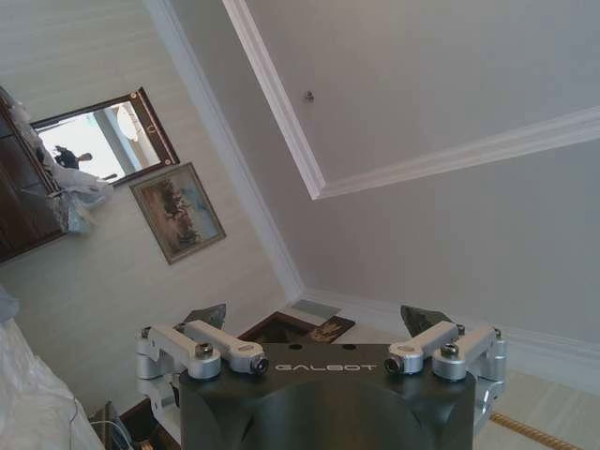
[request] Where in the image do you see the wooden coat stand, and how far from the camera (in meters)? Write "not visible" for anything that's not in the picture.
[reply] not visible
